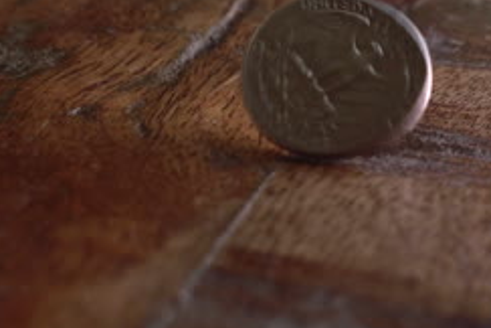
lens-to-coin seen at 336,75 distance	24.7 cm
